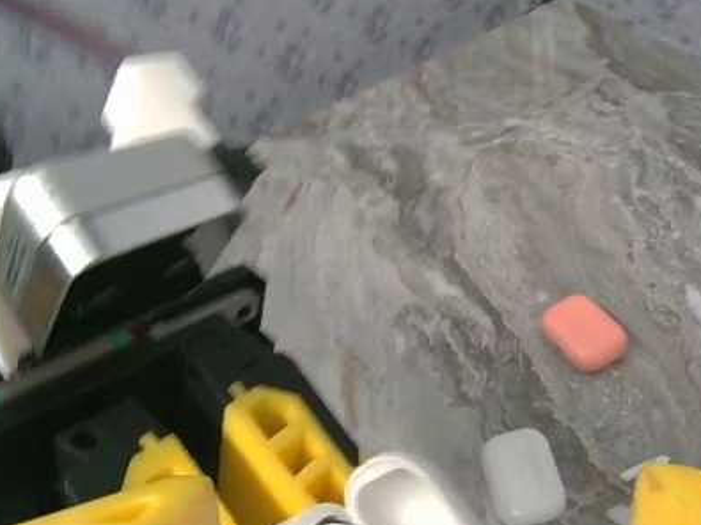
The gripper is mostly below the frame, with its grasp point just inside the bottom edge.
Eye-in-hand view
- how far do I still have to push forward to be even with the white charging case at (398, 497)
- 47mm.
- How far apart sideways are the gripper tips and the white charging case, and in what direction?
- Left 5mm.
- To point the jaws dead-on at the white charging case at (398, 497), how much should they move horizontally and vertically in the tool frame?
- Left 5mm, down 47mm.
